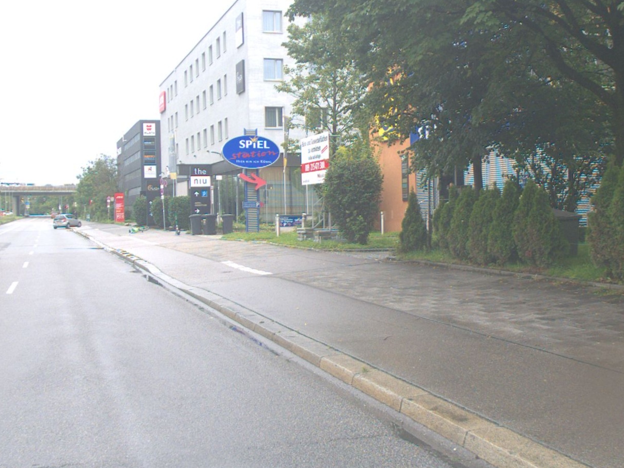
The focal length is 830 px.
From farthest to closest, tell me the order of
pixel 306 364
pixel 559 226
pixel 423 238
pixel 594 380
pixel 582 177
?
pixel 582 177 → pixel 423 238 → pixel 559 226 → pixel 306 364 → pixel 594 380

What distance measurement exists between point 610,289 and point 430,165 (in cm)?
802

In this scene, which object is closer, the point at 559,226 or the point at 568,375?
the point at 568,375

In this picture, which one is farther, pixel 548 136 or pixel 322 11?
pixel 548 136

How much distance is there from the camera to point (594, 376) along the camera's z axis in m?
6.83

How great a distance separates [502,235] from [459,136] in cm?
437

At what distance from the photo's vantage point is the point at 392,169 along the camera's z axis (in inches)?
1583

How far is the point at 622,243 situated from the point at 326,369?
5397mm

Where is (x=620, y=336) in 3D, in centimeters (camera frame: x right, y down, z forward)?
(311, 98, 840)

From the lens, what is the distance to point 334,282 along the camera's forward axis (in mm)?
15406

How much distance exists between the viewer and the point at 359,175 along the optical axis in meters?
24.5

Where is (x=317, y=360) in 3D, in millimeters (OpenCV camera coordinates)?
(64, 1245, 8643)

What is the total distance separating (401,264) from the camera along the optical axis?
58.0 ft

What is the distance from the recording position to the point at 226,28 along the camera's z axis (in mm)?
62556

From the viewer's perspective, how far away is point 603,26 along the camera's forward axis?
50.4 ft

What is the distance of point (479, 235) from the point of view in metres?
15.3

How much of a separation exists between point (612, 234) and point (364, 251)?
12293 millimetres

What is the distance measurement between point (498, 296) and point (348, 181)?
12958 millimetres

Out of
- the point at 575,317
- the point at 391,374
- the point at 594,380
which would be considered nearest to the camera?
the point at 594,380

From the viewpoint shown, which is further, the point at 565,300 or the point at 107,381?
the point at 565,300

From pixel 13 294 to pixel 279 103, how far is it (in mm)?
41261

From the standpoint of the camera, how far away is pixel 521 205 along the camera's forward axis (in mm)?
13974

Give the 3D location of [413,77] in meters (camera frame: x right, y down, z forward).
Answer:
(2.57, -3.76, 20.93)
